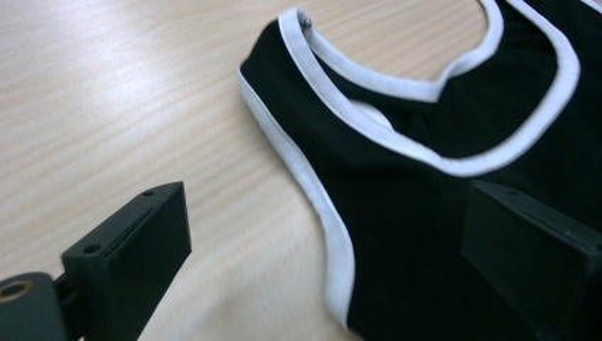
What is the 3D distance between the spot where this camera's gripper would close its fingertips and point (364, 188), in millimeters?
42

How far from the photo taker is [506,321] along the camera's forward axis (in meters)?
0.112

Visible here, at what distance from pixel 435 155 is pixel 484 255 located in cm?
8.6

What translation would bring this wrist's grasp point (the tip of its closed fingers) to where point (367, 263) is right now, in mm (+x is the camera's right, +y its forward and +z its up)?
(19, 21, -33)

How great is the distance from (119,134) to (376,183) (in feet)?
0.459

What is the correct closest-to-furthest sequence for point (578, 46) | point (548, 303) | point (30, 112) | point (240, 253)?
1. point (548, 303)
2. point (240, 253)
3. point (30, 112)
4. point (578, 46)

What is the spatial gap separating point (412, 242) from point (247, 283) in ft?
0.246

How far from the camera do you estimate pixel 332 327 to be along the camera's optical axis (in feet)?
0.399

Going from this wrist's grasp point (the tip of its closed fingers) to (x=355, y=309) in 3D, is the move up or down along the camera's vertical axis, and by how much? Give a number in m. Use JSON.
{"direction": "down", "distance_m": 0.048}

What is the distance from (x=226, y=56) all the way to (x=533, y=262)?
19.5cm

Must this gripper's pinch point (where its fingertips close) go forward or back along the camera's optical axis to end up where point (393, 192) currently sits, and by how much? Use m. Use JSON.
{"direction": "forward", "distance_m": 0.036}

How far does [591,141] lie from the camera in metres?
0.169

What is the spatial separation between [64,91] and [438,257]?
0.735 ft

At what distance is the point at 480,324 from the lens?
122 millimetres

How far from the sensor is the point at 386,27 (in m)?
0.226

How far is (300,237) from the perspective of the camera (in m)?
0.140

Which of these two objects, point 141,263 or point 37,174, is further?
point 37,174

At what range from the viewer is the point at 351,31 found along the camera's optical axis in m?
0.221

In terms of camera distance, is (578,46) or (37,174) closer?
(37,174)

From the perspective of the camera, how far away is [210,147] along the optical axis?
0.165 metres

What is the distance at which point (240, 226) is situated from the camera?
0.142m

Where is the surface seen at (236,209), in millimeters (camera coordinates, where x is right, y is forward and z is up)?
(-31, 147, -18)

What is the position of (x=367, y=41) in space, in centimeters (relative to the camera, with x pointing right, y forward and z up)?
(4.6, 21.6, 9.1)

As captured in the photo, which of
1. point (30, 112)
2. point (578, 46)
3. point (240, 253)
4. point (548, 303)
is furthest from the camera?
point (578, 46)

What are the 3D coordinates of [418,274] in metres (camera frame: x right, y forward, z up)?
(0.050, 0.132, -0.045)

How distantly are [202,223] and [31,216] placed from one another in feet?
0.261

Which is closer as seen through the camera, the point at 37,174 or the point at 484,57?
the point at 37,174
